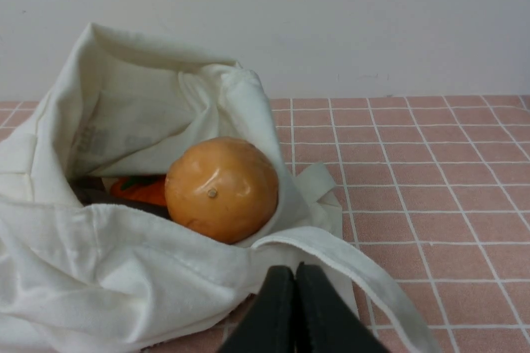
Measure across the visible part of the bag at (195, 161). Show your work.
Real span ≈ 17.6 cm
Opposite edges: (195, 48), (195, 332)
Span in pixels = 332 − 48 = 284 px
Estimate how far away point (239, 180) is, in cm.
24.2
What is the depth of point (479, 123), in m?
0.540
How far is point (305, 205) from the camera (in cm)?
31.7
